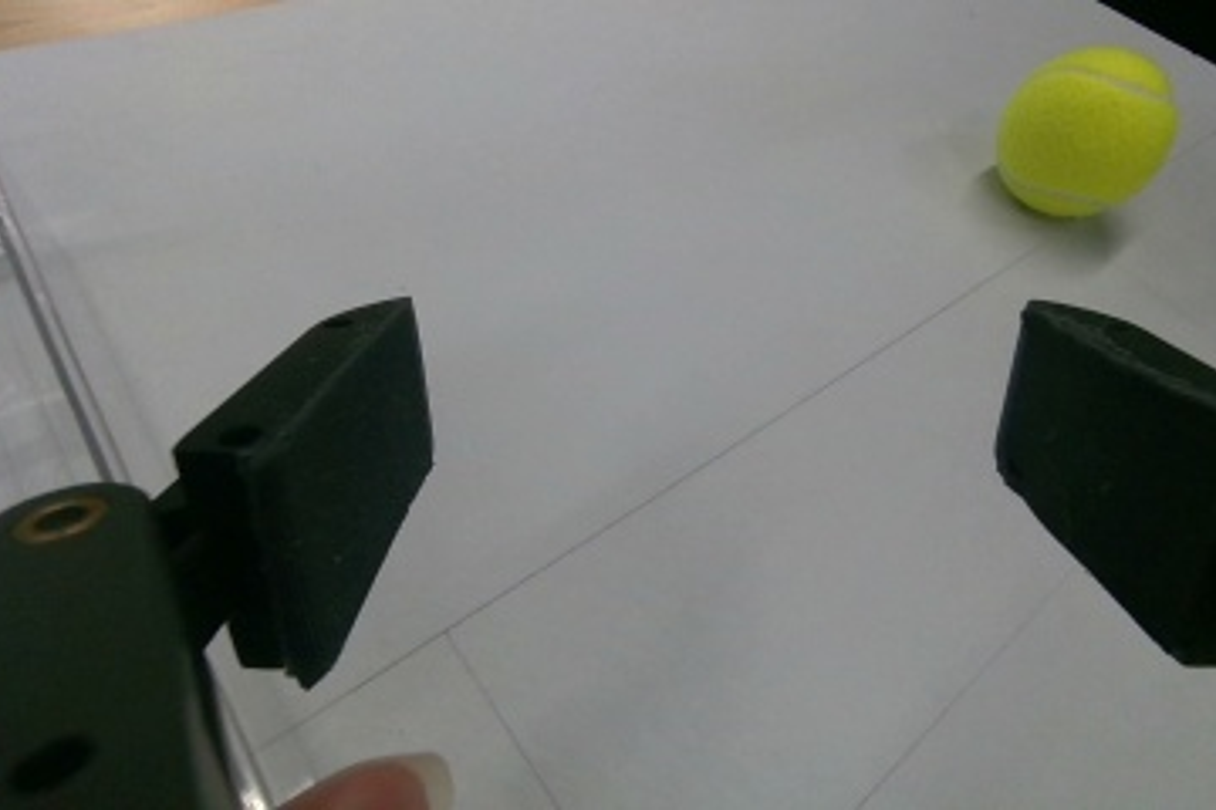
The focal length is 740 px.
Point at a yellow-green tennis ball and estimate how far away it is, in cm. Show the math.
Position in the image: (1089, 119)
Edge pixels: (1087, 48), (1087, 214)
Span in the image = 214 − 48 = 166 px
Actual span ≈ 6.4 cm
Distance = focal length × actual span ÷ span in the image = 740 × 6.4 ÷ 166 = 28.5 cm
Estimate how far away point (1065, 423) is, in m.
0.089
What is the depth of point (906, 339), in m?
0.266
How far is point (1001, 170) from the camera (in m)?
0.318
